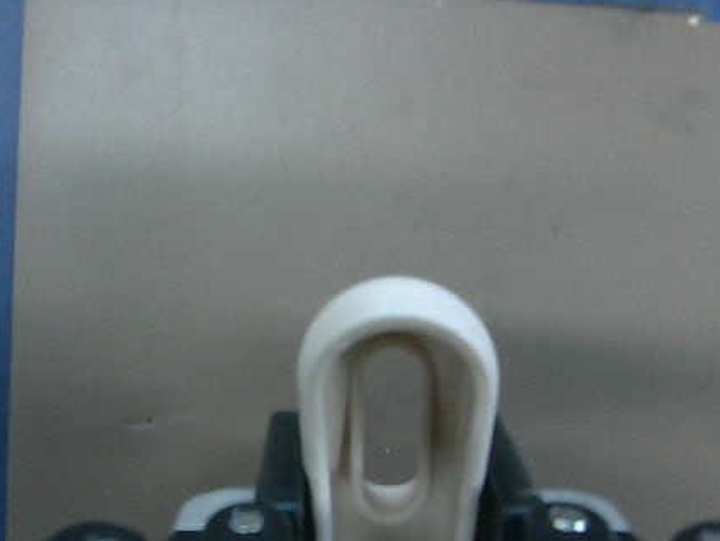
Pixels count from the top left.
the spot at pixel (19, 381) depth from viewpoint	23.1 cm
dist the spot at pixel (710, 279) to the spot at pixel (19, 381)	20.8 cm
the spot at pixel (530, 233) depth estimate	23.6 cm
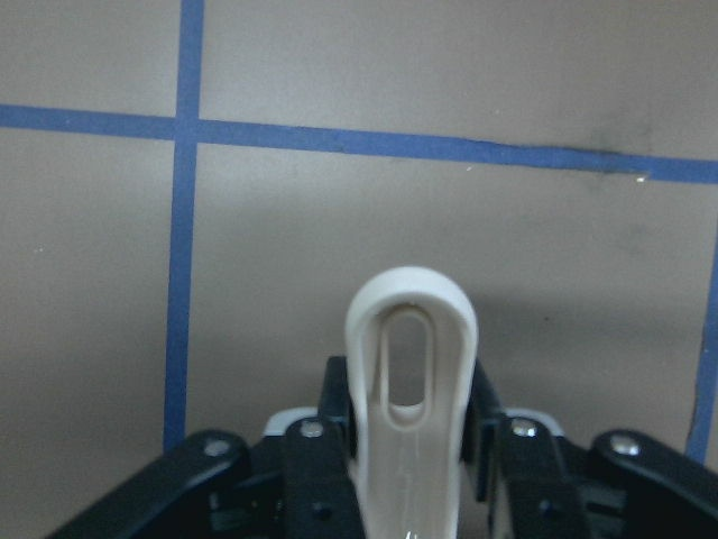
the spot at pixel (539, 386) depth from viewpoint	23.1 cm
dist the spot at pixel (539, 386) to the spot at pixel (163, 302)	17.3 cm
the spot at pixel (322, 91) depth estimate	22.6 cm
